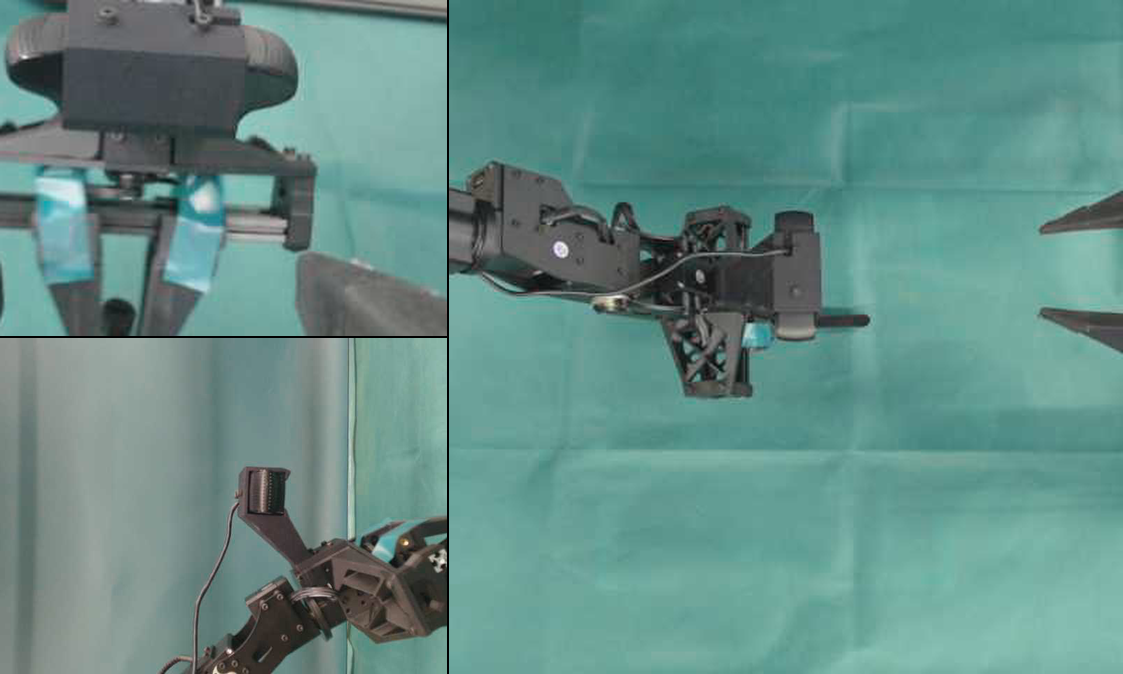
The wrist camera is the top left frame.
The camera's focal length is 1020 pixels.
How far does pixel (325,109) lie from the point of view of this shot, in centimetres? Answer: Around 70.2 cm.
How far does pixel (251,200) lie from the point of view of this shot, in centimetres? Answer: Around 59.0 cm.
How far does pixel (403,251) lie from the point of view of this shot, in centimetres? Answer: Around 57.9 cm.
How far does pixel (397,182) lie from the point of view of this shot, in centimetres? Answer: Around 63.8 cm.
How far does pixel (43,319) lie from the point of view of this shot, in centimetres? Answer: Around 47.9 cm.
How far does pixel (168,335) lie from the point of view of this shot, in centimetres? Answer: Around 39.6 cm.
